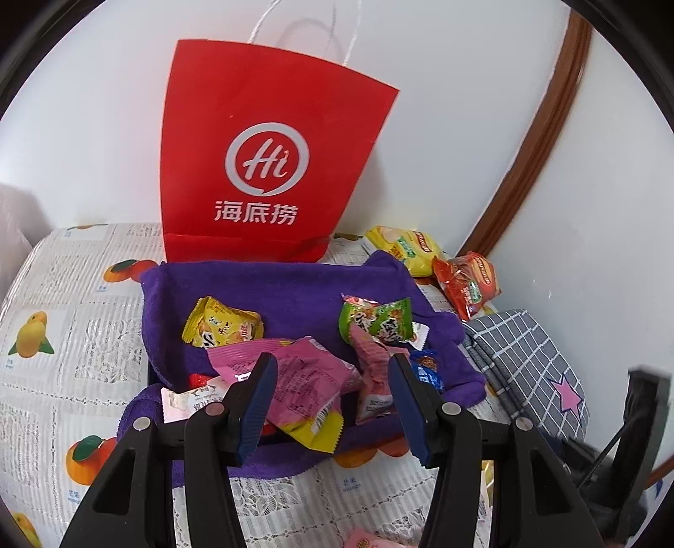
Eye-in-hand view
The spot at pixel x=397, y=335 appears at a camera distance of 280 mm.
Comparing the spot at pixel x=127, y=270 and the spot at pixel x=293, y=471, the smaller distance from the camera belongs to the spot at pixel x=293, y=471.
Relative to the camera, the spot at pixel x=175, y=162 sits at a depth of 197 mm.
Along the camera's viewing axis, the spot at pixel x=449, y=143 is 409 mm out.
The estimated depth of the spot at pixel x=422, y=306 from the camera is 340 mm.
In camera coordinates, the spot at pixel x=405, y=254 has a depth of 404 mm.
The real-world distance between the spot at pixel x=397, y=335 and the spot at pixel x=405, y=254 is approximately 172 mm.
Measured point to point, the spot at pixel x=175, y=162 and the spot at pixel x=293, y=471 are 295 mm apart.
